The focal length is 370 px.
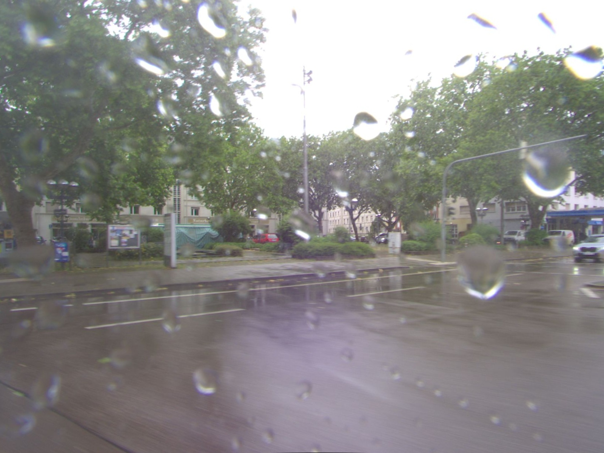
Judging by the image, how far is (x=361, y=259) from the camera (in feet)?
74.2

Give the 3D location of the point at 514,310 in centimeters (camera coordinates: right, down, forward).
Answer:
(444, 169, 753)

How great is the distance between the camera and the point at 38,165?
972 inches

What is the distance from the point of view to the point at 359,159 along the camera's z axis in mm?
56745

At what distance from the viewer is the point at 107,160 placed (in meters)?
27.0

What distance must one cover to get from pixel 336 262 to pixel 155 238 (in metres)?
20.5

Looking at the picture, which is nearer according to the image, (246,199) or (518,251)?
(518,251)

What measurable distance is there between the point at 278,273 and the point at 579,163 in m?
32.0

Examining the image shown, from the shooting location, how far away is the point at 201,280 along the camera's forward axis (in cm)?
1327

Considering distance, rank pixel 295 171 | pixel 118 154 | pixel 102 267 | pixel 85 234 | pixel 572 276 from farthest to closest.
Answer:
pixel 295 171 > pixel 85 234 > pixel 118 154 > pixel 102 267 > pixel 572 276

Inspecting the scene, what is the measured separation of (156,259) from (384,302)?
637 inches

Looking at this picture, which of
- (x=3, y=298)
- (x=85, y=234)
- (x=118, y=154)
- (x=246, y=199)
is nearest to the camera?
(x=3, y=298)

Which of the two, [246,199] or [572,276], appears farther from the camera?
[246,199]

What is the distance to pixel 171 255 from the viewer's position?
54.3 feet

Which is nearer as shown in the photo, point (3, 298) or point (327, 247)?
point (3, 298)

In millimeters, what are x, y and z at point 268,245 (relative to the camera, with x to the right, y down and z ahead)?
(-2826, 1605, 32334)

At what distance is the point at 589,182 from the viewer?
3518cm

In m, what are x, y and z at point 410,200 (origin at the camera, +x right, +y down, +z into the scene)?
(14.52, -3.33, 48.85)

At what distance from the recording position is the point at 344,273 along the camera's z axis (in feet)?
53.2

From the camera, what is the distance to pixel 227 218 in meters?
36.0

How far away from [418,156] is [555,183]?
55.2 feet

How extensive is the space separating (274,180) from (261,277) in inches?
1441

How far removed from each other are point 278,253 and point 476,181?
25.3m
